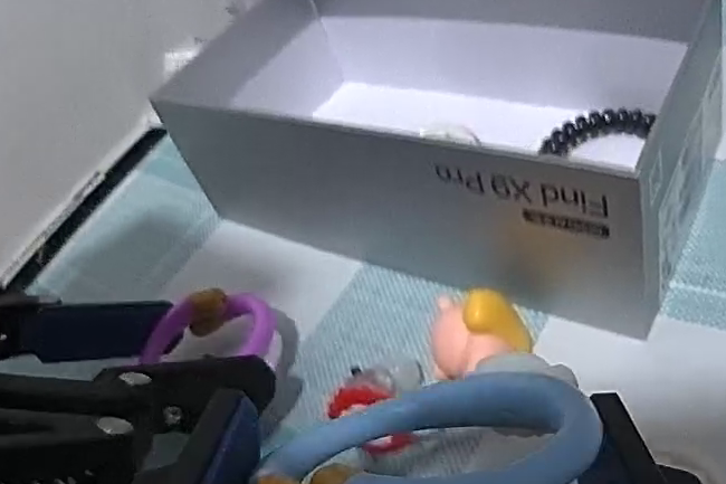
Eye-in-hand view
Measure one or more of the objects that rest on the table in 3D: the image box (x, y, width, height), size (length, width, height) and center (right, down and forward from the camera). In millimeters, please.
- pink and yellow toy: [429, 288, 104, 91], [25, 18, 25], [32, 28, 181] mm

